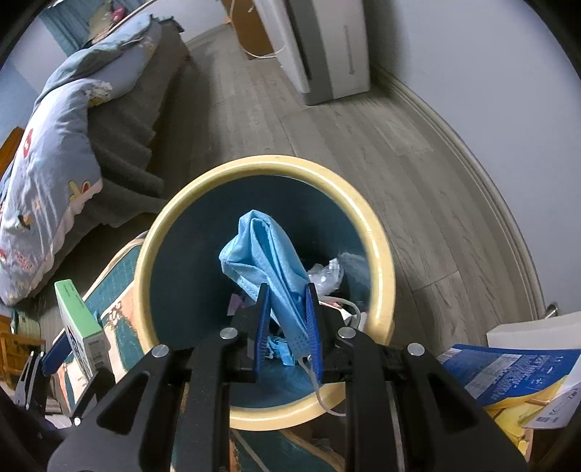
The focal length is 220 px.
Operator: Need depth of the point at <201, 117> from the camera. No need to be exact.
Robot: 30 in
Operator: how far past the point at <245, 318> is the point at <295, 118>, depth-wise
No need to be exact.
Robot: 21 in
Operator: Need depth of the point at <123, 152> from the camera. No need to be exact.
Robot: 17 in
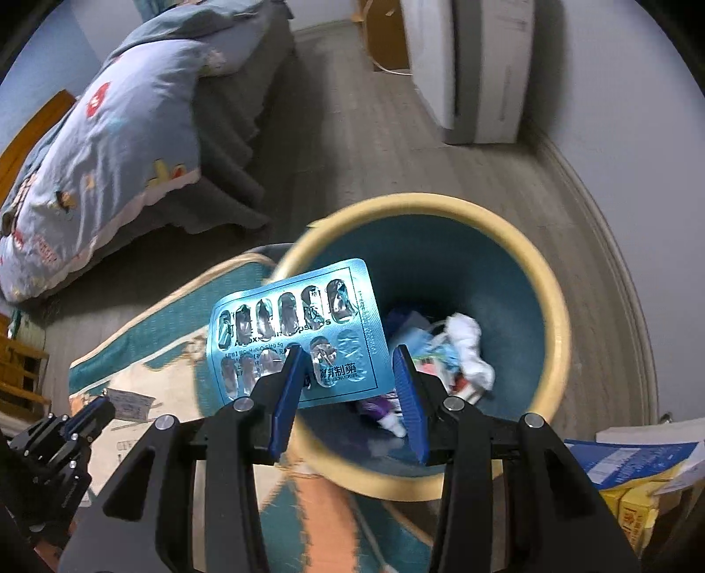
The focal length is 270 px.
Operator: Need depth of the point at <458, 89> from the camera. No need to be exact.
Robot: 18 in
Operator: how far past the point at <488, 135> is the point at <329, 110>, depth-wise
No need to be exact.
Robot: 9 in
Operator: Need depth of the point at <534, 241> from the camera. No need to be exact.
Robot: 19 in
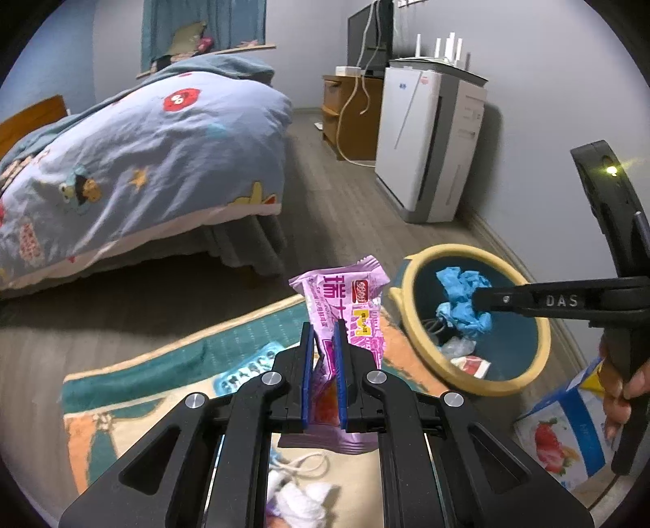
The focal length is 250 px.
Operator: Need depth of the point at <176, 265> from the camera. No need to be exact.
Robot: 27 in
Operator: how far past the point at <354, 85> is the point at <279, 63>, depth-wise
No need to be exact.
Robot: 40 in
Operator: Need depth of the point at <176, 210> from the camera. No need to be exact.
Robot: 15 in
